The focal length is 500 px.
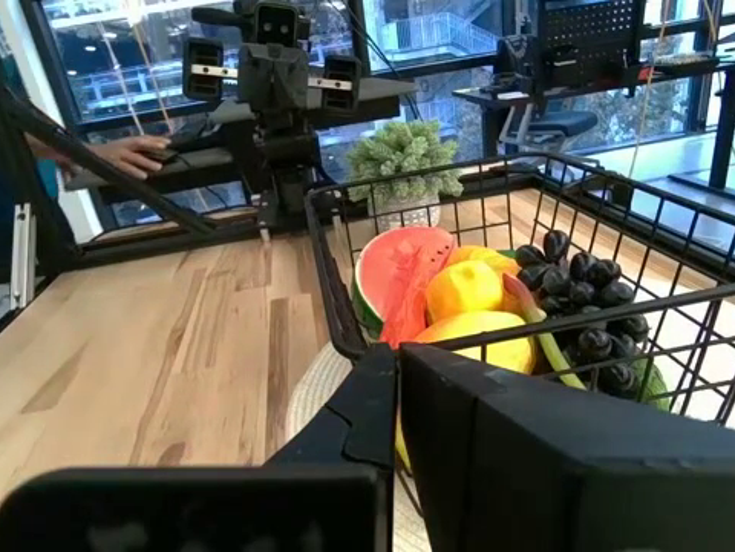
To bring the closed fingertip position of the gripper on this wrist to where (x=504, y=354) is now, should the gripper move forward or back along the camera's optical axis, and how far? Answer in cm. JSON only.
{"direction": "forward", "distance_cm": 16.4}

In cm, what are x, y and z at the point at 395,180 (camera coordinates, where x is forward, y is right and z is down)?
(57.8, 3.2, -11.1)

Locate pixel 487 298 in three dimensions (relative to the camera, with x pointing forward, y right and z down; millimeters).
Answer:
(314, 75, 14)

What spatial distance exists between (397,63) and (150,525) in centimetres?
389.3

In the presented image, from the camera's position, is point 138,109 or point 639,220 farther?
point 138,109

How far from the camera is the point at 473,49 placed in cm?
363.1

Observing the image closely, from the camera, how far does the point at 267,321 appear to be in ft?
1.602

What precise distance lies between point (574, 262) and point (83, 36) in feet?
12.564

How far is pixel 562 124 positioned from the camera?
11.923 ft

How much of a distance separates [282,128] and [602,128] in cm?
373.1

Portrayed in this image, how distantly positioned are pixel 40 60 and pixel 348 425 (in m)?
3.941

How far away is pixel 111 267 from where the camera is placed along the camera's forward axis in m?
0.690

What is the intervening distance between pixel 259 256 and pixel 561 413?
61.9 cm

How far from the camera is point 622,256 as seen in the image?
0.515 m

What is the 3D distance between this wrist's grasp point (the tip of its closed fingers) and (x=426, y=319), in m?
0.230

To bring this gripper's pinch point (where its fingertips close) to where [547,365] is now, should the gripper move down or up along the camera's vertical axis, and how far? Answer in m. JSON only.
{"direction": "down", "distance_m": 0.032}

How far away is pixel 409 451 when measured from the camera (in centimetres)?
9.1

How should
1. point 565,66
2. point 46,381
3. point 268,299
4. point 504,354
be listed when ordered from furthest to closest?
1. point 565,66
2. point 268,299
3. point 46,381
4. point 504,354

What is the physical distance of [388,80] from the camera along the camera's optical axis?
1.253m

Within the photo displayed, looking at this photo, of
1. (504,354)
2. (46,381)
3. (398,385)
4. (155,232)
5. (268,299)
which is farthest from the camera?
(155,232)

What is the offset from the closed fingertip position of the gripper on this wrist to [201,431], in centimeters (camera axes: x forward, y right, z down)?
(24.2, -12.6, 9.4)

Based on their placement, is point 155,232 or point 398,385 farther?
point 155,232

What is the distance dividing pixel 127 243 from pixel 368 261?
51.5 centimetres

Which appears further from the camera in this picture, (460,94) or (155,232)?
(460,94)

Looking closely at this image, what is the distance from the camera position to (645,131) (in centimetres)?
386.5

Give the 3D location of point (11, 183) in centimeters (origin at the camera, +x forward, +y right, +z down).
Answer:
(63.5, -47.5, -12.4)

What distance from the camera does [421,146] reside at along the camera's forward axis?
589 mm
